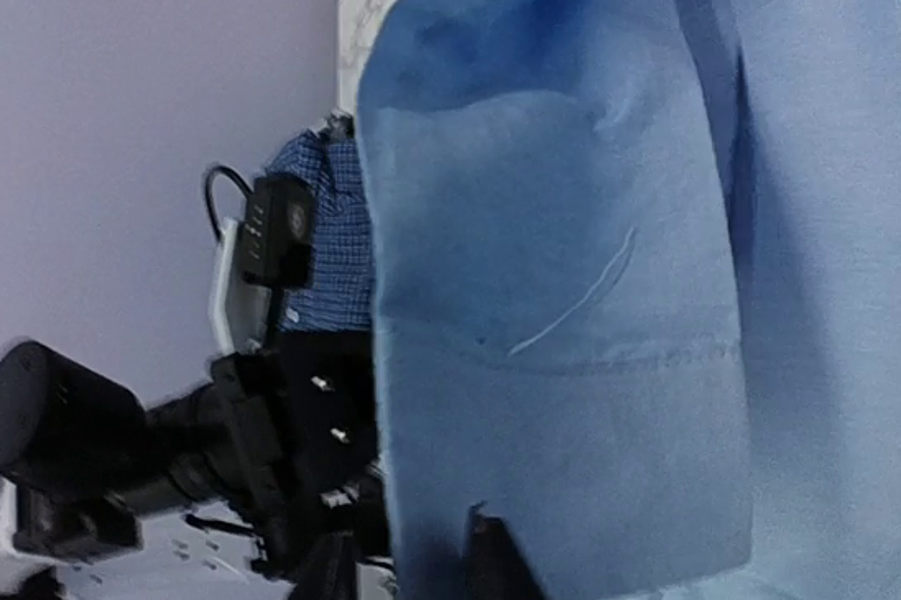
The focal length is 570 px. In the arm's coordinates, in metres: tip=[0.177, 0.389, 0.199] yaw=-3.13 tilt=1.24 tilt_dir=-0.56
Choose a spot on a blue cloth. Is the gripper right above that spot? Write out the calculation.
Blue cloth: pixel (648, 117)
Where the gripper would land: (584, 509)
Gap right in the picture ≈ -0.022 m, after correcting for the viewing angle (in raw pixels, the point is right of the landing spot)
Gap up in the picture ≈ 0.101 m
Picture right, in the arm's axes = (cos(yaw), sin(yaw)) = (cos(-3.13), sin(-3.13)) = (-1.000, -0.012)
Picture up, in the arm's axes = (-sin(yaw), cos(yaw)) = (0.012, -1.000)
Move = gap right × picture right + gap up × picture up = -0.022 × (-1.000, -0.012) + 0.101 × (0.012, -1.000) = (0.023, -0.101) m
Goal = tip + move = (0.177, 0.389) + (0.023, -0.101) = (0.200, 0.288) m
Length of the move = √(0.023² + (-0.101)²) = 0.104 m
Lined up (within 0.02 m)? 0.104 ≥ 0.02, so no
